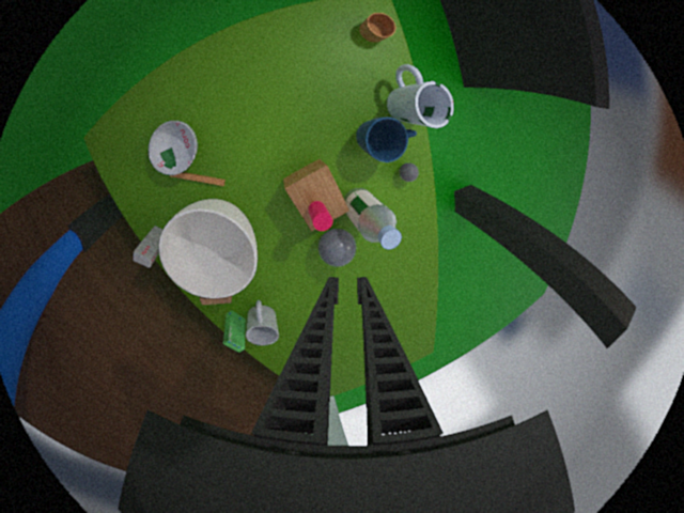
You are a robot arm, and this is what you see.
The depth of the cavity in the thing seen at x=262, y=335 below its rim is 59 mm.
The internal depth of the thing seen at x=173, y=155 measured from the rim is 29 mm.
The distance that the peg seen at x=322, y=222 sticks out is 47 mm.
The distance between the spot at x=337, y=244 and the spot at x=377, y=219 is 95 mm.
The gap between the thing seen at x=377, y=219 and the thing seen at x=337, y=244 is 21 mm.
